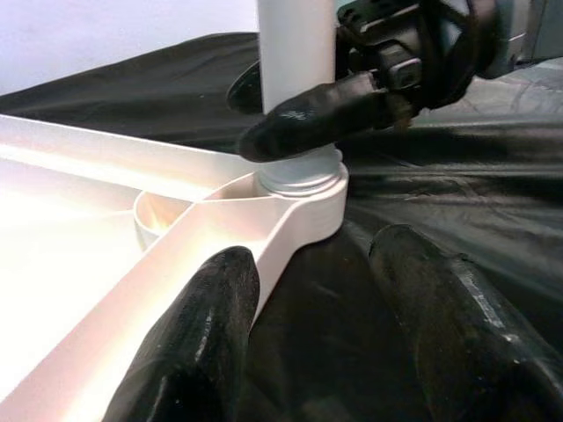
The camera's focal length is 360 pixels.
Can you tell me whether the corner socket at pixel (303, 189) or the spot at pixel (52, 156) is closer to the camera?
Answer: corner socket at pixel (303, 189)
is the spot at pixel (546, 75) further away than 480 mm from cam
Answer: No
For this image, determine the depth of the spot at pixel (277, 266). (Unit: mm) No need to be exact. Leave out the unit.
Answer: 181
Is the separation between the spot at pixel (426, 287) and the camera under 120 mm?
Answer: Yes
